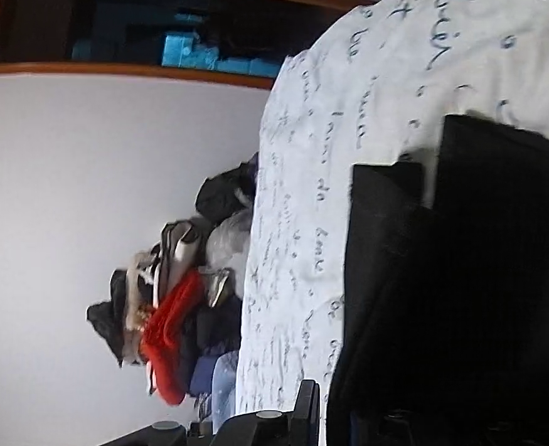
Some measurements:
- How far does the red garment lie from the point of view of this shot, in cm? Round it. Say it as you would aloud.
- two hundred fifteen centimetres
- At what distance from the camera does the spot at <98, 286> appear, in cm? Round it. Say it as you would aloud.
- two hundred seventy-one centimetres
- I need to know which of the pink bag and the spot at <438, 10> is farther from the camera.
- pink bag not found
